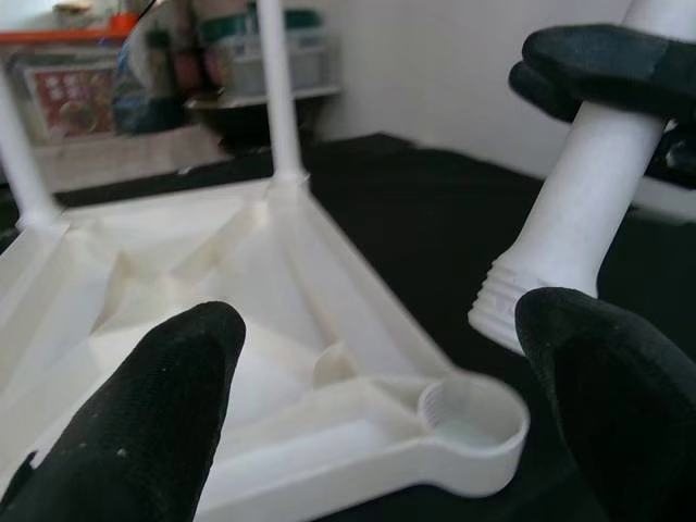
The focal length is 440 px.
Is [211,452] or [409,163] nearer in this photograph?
[211,452]

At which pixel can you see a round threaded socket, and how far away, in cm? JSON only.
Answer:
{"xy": [471, 411], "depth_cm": 23.3}

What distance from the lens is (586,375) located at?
0.076 m

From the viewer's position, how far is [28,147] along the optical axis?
49.6 centimetres

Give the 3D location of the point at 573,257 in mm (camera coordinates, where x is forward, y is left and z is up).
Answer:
(169, -85, 2)

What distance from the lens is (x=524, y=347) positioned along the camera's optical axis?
99 mm

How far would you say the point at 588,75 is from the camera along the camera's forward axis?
0.482ft

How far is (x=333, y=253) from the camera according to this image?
0.417 m

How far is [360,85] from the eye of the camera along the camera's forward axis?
94.9 centimetres

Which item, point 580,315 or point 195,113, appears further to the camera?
point 195,113

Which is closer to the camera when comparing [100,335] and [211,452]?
[211,452]

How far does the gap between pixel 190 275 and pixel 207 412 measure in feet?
1.218

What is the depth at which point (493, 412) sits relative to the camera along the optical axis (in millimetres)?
229

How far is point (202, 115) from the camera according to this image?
3.134 ft

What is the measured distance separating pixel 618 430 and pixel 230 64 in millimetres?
1006

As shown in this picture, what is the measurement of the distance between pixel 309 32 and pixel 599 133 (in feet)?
3.001

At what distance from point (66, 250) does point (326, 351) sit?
1.132 ft

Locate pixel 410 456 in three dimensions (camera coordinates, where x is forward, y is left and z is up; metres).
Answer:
(0.231, -0.031, -0.101)
